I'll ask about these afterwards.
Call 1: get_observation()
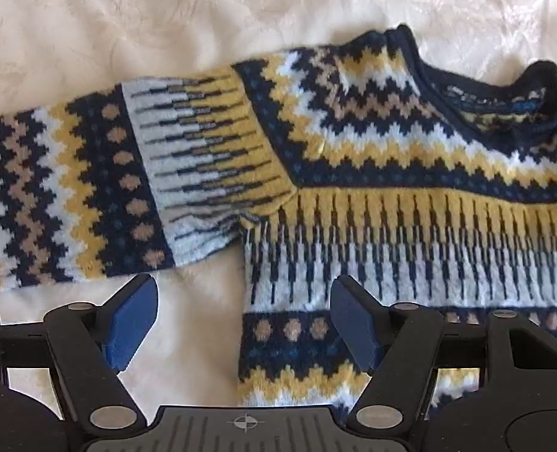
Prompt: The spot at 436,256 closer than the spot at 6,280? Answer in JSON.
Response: {"estimate": false}

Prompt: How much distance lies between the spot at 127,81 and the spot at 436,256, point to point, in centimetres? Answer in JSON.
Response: {"estimate_cm": 24}

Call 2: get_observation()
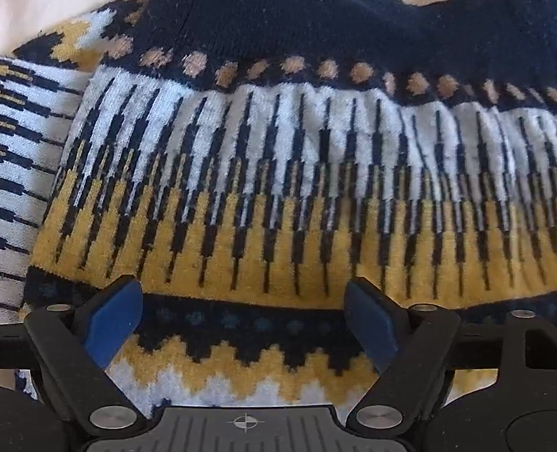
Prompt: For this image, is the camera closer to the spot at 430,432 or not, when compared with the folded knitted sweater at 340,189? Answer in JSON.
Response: {"estimate": true}

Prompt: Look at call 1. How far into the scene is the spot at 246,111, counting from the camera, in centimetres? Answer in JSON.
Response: {"estimate_cm": 31}

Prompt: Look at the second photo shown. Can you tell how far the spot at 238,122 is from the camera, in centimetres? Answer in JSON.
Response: {"estimate_cm": 18}

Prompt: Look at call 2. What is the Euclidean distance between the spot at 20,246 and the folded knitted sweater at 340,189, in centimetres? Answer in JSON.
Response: {"estimate_cm": 13}

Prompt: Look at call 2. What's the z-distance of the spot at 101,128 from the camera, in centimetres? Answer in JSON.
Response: {"estimate_cm": 17}

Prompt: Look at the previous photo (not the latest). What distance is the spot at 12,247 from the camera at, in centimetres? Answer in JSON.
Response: {"estimate_cm": 25}

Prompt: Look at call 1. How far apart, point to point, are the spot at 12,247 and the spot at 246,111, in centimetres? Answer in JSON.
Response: {"estimate_cm": 19}

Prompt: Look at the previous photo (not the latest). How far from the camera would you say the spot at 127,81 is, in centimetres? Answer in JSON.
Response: {"estimate_cm": 29}

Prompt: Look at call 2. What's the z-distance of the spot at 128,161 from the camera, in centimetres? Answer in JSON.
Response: {"estimate_cm": 17}

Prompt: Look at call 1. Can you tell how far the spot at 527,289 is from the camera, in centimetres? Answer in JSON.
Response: {"estimate_cm": 29}

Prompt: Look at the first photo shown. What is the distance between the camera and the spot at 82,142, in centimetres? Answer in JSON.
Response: {"estimate_cm": 28}

